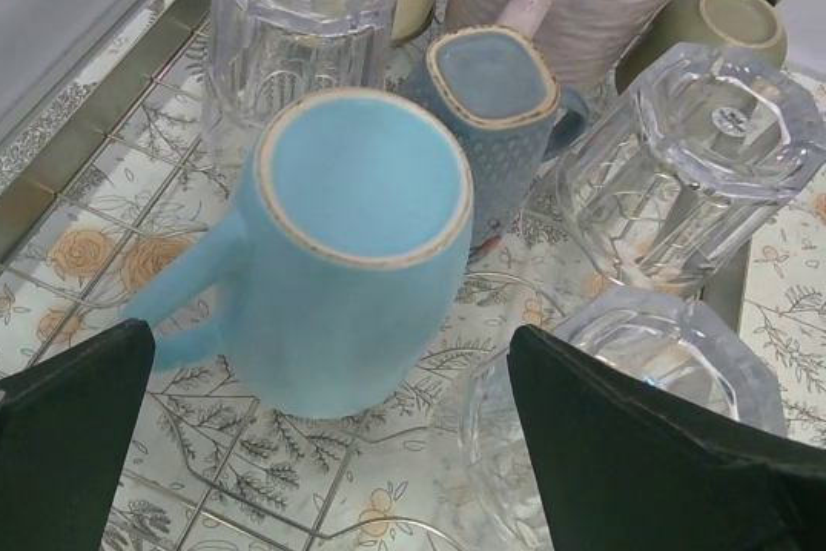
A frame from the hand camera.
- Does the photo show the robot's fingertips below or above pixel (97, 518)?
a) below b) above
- b
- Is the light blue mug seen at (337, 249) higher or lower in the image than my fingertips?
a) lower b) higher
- b
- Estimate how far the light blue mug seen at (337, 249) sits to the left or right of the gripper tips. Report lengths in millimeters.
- 3 millimeters right.
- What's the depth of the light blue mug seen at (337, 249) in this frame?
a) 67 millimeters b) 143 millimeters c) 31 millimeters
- b
